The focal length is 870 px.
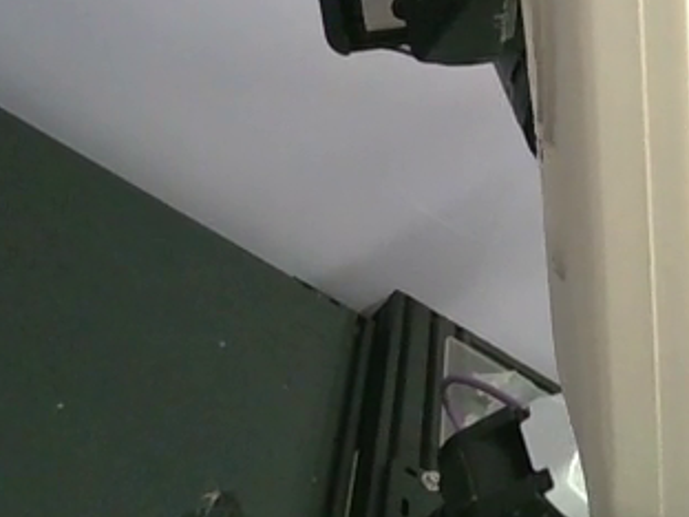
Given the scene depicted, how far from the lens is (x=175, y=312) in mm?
651

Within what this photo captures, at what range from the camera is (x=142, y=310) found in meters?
0.633

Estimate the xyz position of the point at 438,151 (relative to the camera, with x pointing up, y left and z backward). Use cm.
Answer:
(9.1, -8.1, -73.8)

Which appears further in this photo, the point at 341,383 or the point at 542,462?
the point at 341,383

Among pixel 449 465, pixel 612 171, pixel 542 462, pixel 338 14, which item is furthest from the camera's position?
pixel 449 465

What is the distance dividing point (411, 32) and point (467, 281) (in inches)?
25.15

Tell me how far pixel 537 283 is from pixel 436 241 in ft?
0.352

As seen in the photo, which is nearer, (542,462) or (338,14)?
(338,14)

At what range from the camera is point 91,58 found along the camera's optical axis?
0.719 meters

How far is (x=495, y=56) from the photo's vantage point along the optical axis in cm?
17.7

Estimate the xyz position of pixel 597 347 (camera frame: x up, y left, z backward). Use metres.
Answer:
(-0.008, -0.023, -0.078)

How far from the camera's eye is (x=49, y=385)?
547 mm

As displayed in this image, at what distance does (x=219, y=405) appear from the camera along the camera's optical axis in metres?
0.610

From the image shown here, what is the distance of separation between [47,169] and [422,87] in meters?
0.294

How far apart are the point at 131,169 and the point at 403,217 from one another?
0.773 ft

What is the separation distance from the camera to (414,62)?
69.3cm

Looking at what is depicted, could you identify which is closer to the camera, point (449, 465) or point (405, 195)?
point (449, 465)

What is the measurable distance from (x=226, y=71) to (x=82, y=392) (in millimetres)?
288

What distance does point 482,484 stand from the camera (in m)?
0.498

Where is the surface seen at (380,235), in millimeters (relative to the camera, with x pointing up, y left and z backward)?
(21, -34, -789)

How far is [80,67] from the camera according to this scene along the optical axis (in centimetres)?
72.3

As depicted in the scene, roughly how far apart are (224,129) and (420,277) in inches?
8.80

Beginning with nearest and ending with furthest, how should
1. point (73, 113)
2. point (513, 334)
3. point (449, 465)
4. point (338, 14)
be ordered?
1. point (338, 14)
2. point (449, 465)
3. point (73, 113)
4. point (513, 334)
